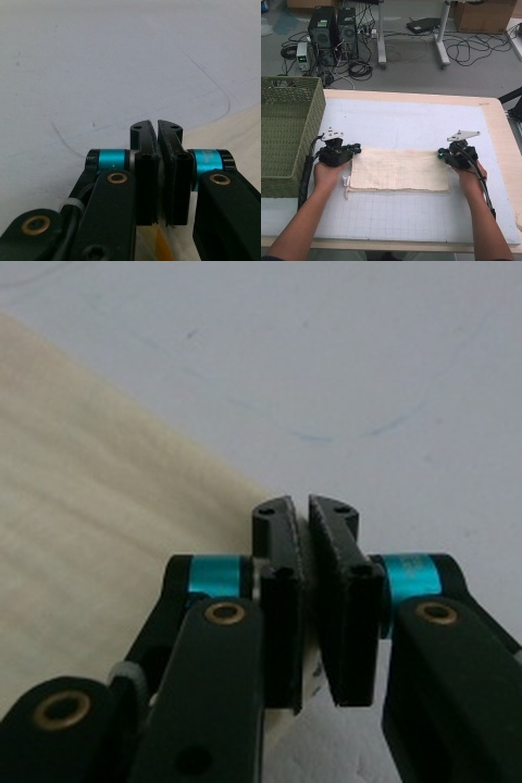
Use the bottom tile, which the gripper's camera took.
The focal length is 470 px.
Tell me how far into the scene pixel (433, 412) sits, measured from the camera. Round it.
Roughly 15 cm
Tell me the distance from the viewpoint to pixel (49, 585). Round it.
Roughly 12 cm
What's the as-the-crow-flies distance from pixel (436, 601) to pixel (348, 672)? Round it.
Roughly 2 cm
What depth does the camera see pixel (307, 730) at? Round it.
Roughly 11 cm
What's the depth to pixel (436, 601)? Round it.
Roughly 7 cm
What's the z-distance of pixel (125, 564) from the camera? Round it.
Roughly 12 cm
